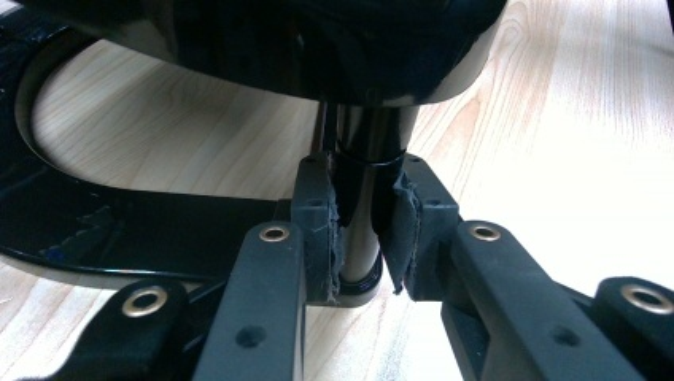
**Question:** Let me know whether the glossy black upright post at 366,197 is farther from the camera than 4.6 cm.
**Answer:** yes

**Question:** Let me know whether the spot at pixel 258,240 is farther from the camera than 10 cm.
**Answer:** no

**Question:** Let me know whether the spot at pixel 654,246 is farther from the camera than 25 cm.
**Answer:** no

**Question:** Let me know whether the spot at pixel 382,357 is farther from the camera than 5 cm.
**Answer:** yes

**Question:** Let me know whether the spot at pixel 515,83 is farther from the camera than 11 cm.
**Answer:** yes

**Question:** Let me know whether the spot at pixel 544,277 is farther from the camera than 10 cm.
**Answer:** no

